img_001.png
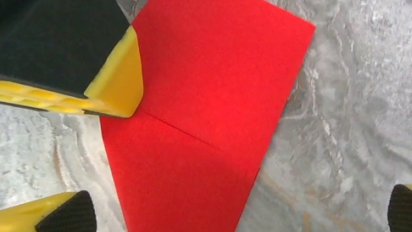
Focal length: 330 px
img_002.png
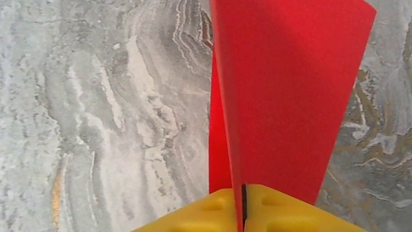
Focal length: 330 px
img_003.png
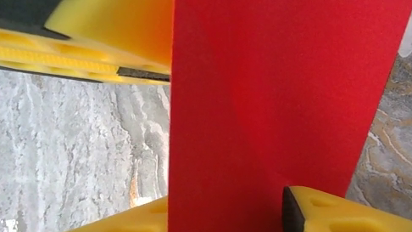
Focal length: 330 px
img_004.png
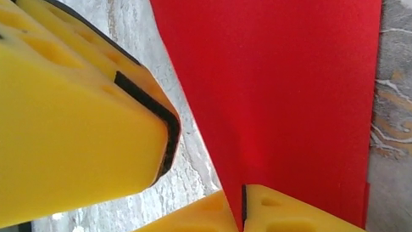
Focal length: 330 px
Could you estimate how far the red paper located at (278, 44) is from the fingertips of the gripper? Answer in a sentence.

The straight-line distance between the gripper tips and the red paper located at (278, 44) is 52mm.

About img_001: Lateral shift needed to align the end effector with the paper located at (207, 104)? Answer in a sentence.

The left/right displacement of the paper located at (207, 104) relative to the tool tip is 17mm to the left.

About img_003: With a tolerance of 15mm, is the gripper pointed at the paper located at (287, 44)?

no

